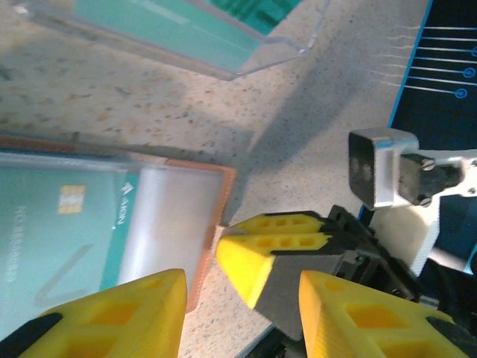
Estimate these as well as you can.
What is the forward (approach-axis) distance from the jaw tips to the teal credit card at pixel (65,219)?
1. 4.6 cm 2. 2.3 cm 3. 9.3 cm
2
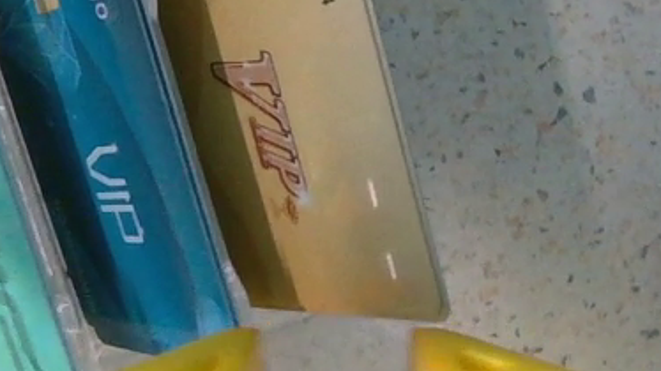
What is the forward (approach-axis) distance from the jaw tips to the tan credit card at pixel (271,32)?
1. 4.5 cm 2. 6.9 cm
1
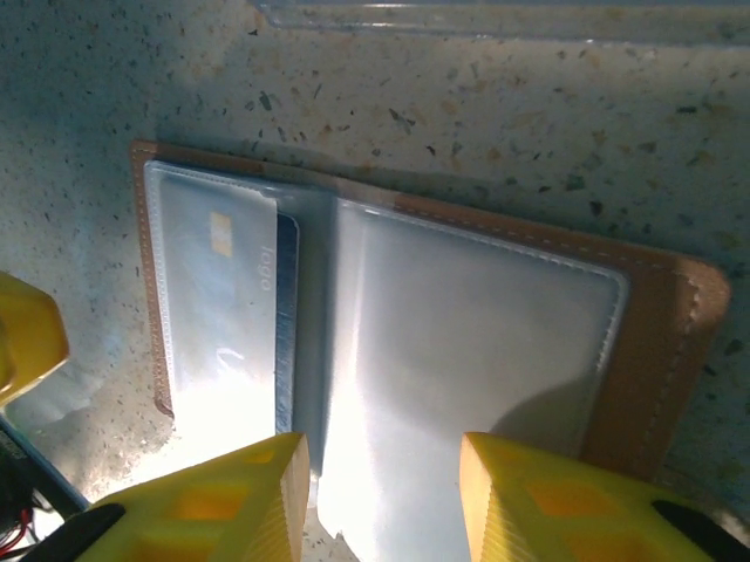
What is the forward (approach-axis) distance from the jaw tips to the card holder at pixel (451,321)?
0.9 cm
